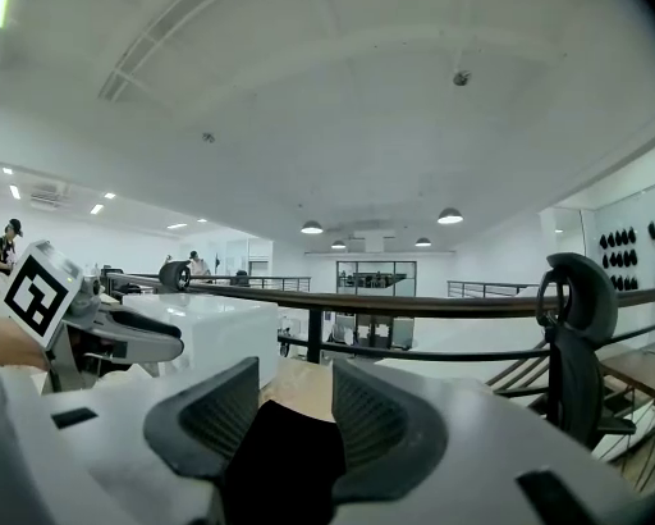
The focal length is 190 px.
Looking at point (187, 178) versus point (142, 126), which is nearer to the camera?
point (142, 126)

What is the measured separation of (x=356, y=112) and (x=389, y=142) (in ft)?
2.84

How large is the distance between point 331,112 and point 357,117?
400 millimetres

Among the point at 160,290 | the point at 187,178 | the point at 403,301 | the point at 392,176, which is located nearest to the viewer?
the point at 403,301

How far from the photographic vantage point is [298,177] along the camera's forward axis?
13.233 ft

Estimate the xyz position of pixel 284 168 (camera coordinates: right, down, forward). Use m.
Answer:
(-0.847, -1.966, 3.697)

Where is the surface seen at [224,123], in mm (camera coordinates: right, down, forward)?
(-1541, -2214, 2362)

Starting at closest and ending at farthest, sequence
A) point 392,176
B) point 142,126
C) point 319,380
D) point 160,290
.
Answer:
point 319,380
point 160,290
point 142,126
point 392,176

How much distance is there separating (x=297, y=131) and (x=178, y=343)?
3.49 meters

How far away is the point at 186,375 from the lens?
0.888 ft

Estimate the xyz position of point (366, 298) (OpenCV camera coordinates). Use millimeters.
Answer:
(158, 145, 770)

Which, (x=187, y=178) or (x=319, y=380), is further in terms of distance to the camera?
(x=187, y=178)

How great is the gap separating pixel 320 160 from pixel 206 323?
3.88m

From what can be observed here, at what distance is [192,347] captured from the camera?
0.903 ft

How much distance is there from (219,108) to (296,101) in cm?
113.0

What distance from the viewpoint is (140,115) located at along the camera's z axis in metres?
1.51

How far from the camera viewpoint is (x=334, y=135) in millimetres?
2924

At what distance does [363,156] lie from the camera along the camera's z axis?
343.3cm

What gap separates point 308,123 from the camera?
2665 millimetres

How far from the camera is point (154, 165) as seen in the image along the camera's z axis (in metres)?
1.97

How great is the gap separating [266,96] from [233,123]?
72.7cm

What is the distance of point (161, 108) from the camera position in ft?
5.62

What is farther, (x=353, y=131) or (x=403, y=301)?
(x=353, y=131)
